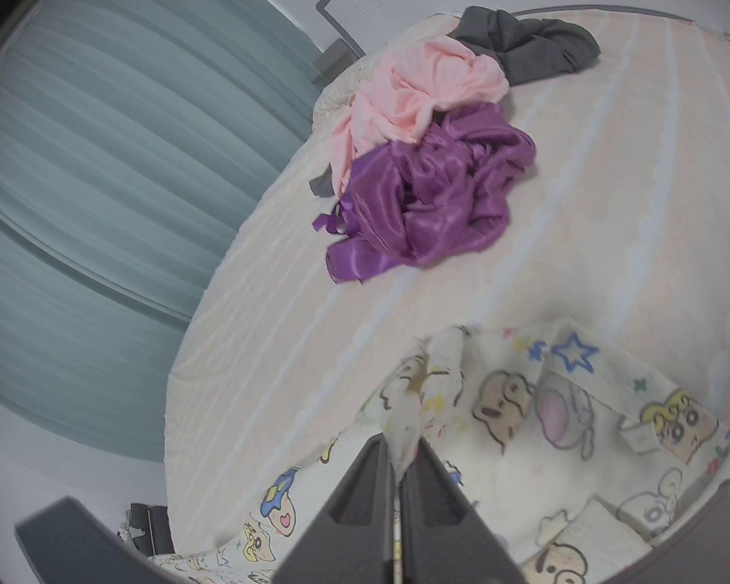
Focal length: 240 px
What's the distance from my viewpoint to the point at [495, 502] (m)?
0.091 m

Where along the depth axis is the point at [199, 331], counting from the camera (m)?
0.772 m

camera distance: the point at [198, 172] less than the point at [490, 179]? Return a boolean.
false

The point at [552, 184] and the point at [199, 331]: distance (m)?
1.005 m

The point at [552, 184] — depth (m)?
0.150 m

Along the viewing direction, how far away is the point at [570, 284] (m)?
0.116 m

